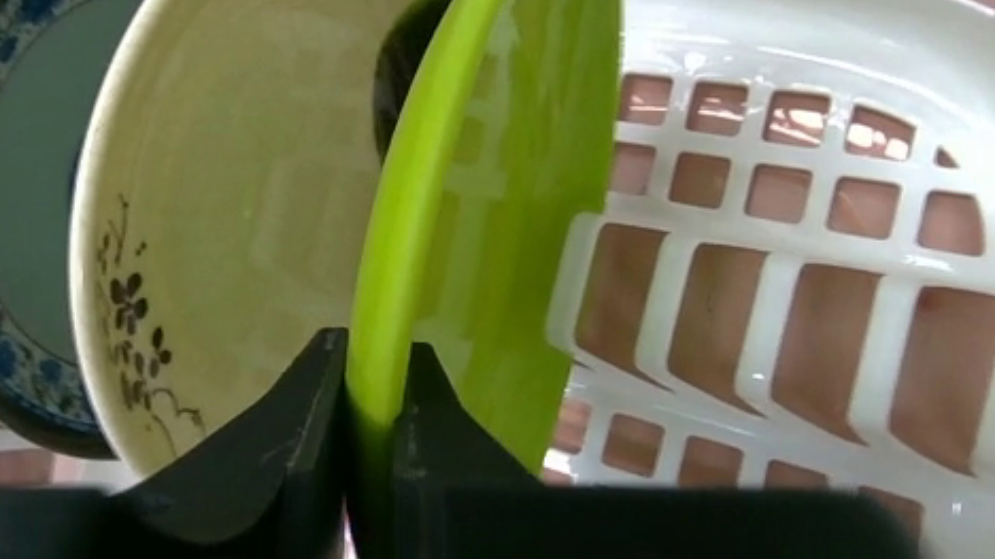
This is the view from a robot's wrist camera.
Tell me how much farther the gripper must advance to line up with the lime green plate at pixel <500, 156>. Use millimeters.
about 52 millimeters
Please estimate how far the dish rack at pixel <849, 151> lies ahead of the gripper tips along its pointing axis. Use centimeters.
about 8.7 centimeters
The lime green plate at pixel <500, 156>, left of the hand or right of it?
right
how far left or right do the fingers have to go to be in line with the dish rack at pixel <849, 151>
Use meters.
right by 0.126 meters
